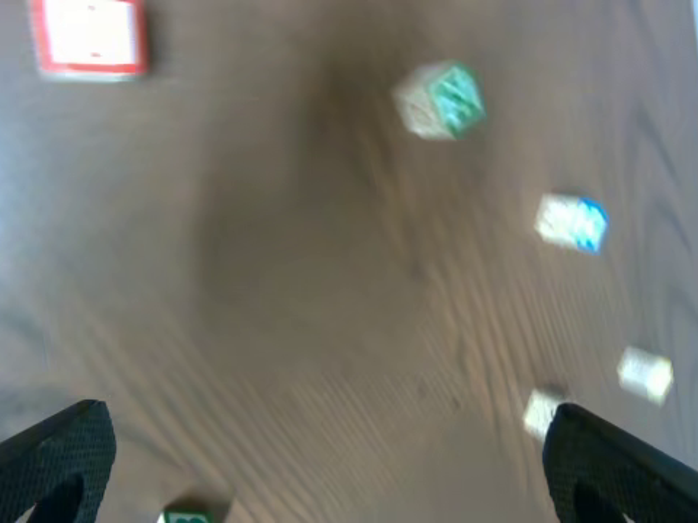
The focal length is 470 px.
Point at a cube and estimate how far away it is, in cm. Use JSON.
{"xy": [439, 100], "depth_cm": 25.5}
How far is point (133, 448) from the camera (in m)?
0.25
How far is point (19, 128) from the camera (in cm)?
19.7
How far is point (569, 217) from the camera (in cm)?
34.1
